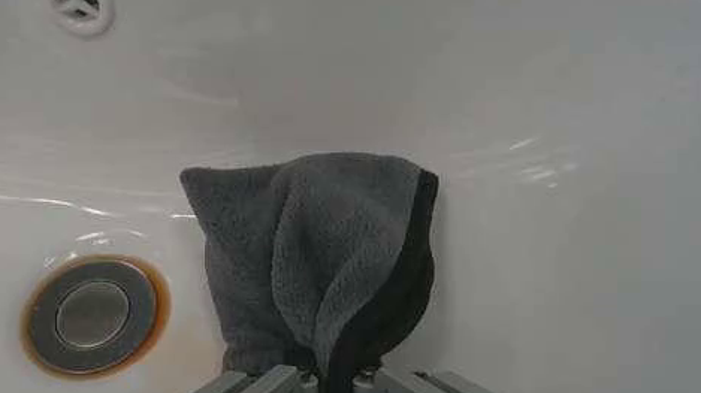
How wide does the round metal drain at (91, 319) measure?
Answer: around 5.8 centimetres
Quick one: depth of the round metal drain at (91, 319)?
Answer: around 26.5 centimetres
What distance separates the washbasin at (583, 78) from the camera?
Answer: around 20.8 centimetres
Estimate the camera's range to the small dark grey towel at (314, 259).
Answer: around 18.4 centimetres
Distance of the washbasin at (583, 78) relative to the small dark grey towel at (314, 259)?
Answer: around 11.9 centimetres
